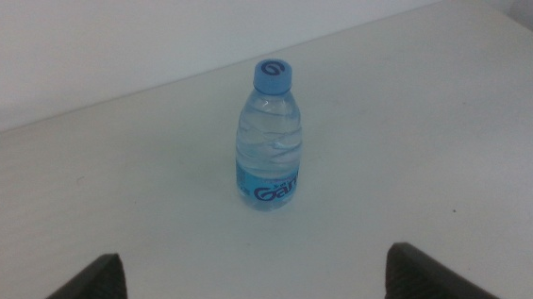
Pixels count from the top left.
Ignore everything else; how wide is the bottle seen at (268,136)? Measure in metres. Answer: My estimate is 0.06 metres.
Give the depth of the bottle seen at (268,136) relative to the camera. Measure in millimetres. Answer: I'd say 373 millimetres.
